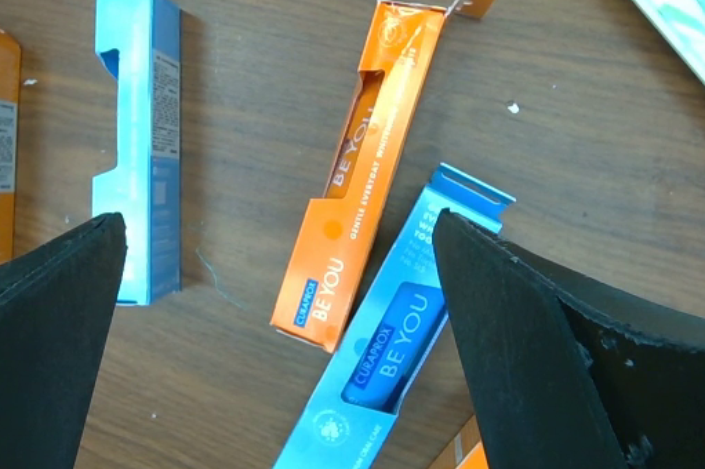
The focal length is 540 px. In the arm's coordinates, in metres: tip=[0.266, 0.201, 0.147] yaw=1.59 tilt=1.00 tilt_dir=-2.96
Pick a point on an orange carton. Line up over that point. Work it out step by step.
Orange carton: pixel (341, 222)
Where the gripper would land: (335, 220)
Offset right in the image ~ 0.003 m
Offset up in the image ~ -0.001 m
Image right, in the arm's axes = (cos(yaw), sin(yaw)) = (cos(1.59), sin(1.59)) = (-0.019, 1.000)
Image up, in the arm's axes = (-sin(yaw), cos(yaw)) = (-1.000, -0.019)
Move = offset right * image right + offset up * image up = 0.003 * (-0.019, 1.000) + (-0.001) * (-1.000, -0.019) = (0.001, 0.003) m
Goal = tip + move = (0.266, 0.201) + (0.001, 0.003) = (0.267, 0.204) m
Distance to move = sqrt(0.001**2 + 0.003**2) = 0.003 m
Lined up already (within 0.02 m)? 0.003 < 0.02, so yes
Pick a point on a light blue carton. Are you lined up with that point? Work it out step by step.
Light blue carton: pixel (138, 22)
Where the gripper would land: (335, 220)
Offset right in the image ~ -0.097 m
Offset up in the image ~ 0.099 m
Image right, in the arm's axes = (cos(yaw), sin(yaw)) = (cos(1.59), sin(1.59)) = (-0.019, 1.000)
Image up, in the arm's axes = (-sin(yaw), cos(yaw)) = (-1.000, -0.019)
Move = offset right * image right + offset up * image up = -0.097 * (-0.019, 1.000) + 0.099 * (-1.000, -0.019) = (-0.097, -0.099) m
Goal = tip + move = (0.266, 0.201) + (-0.097, -0.099) = (0.169, 0.102) m
Distance to move = sqrt((-0.097)**2 + (-0.099)**2) = 0.139 m
Lined up (within 0.02 m)? 0.139 >= 0.02, so no
